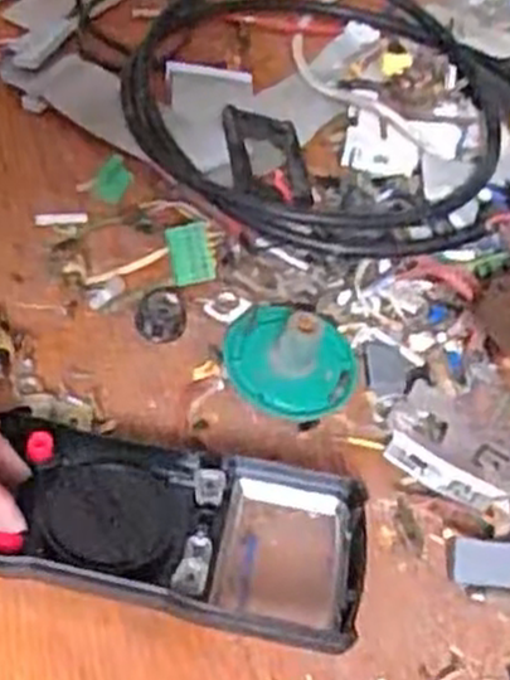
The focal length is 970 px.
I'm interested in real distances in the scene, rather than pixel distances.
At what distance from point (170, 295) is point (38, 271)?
0.073 metres

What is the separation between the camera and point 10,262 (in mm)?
519

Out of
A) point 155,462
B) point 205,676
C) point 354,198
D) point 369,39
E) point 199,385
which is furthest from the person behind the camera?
point 369,39

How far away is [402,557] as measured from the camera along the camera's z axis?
44.9 cm

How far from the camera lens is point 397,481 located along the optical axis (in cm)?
47.5

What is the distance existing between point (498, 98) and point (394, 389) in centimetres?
24.7

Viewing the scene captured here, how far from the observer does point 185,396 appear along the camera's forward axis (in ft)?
1.585

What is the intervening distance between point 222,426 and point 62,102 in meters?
0.242

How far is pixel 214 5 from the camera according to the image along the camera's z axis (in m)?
0.677

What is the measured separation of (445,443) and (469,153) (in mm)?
224

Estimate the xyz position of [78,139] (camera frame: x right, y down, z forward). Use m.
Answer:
(-0.106, -0.120, 0.584)

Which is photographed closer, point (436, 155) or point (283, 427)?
point (283, 427)

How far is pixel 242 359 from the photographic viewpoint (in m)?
0.500

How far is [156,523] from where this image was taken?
0.412 meters

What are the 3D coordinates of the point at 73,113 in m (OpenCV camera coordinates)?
(-0.110, -0.137, 0.591)

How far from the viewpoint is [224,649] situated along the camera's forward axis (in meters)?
0.403

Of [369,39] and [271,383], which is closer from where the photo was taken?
[271,383]

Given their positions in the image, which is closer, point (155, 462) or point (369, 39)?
point (155, 462)

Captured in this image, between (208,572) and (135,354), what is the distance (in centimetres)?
13.5

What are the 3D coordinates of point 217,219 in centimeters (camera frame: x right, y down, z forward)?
(-2.2, -6.7, 54.9)

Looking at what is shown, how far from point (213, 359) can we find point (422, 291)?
0.424 ft

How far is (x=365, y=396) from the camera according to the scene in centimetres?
50.3

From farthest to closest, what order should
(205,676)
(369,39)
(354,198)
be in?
1. (369,39)
2. (354,198)
3. (205,676)
